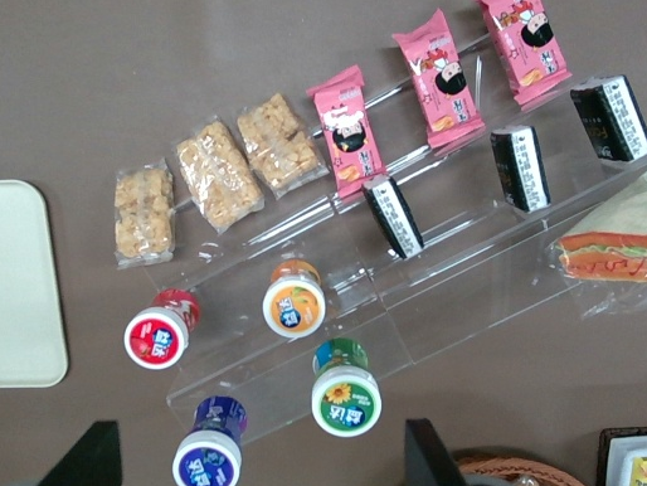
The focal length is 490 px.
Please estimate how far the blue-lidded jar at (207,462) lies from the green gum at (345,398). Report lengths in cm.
12.6 cm
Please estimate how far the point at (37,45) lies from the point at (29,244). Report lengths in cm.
23.2 cm
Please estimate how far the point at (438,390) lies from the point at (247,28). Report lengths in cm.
49.7 cm
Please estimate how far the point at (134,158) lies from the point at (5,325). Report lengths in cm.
27.7 cm
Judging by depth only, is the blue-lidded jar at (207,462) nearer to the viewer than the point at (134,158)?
Yes
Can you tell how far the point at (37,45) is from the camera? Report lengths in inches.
21.0 in
